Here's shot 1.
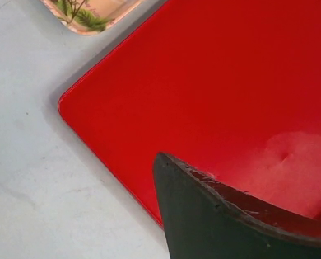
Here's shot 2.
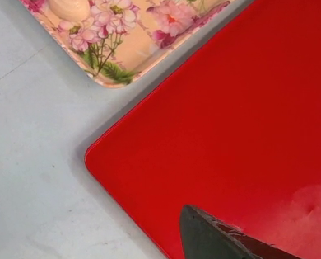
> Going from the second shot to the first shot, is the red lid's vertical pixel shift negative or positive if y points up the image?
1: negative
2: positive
2
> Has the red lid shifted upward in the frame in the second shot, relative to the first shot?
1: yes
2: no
2
